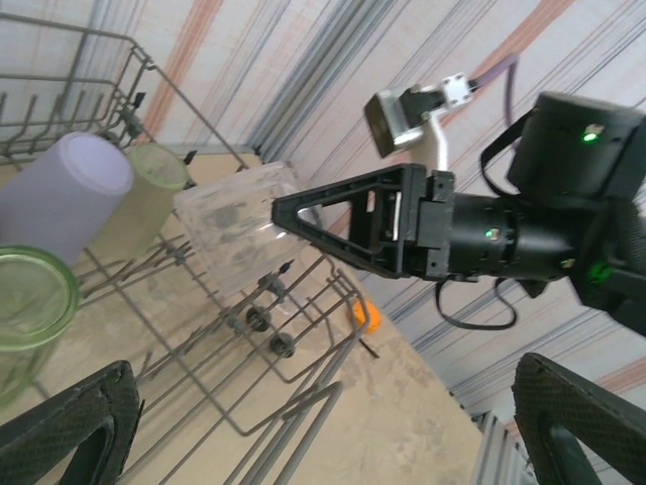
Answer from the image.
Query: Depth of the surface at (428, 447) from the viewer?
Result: About 593 millimetres.
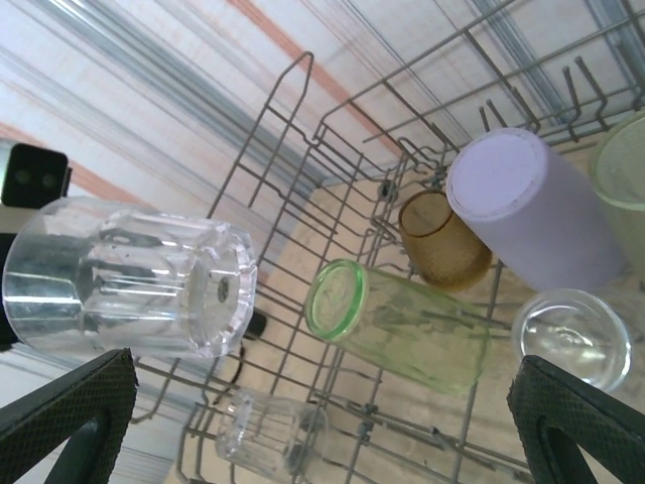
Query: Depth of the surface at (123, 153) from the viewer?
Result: About 741 millimetres.
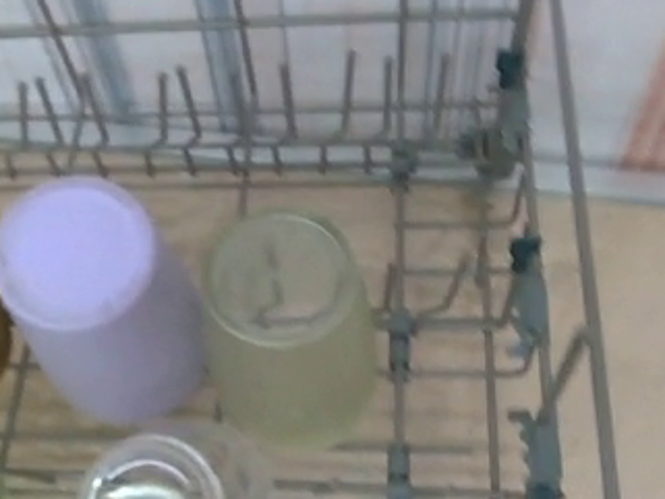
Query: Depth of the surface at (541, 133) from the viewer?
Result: About 523 millimetres.
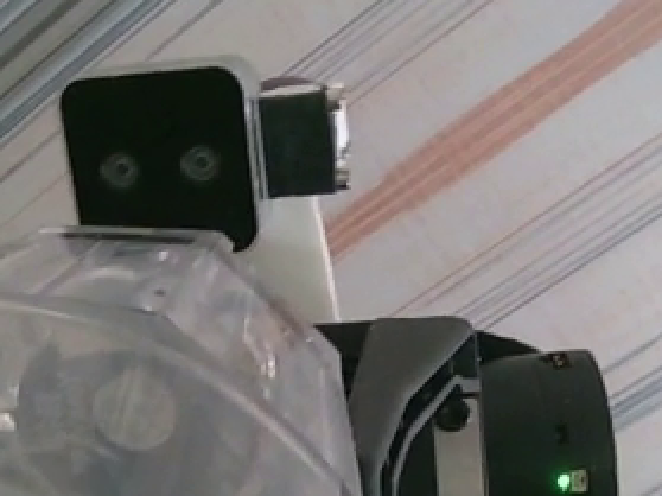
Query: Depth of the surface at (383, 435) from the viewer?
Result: About 152 millimetres.
